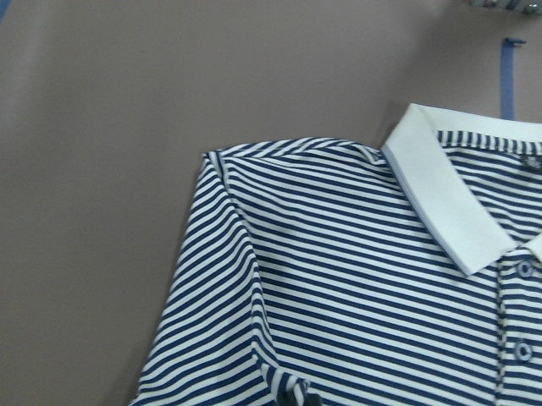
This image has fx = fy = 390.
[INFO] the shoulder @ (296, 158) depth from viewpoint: 27.0 cm.
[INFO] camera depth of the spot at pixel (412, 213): 26.1 cm.
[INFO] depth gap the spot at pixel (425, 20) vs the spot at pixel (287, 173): 5.1 cm.
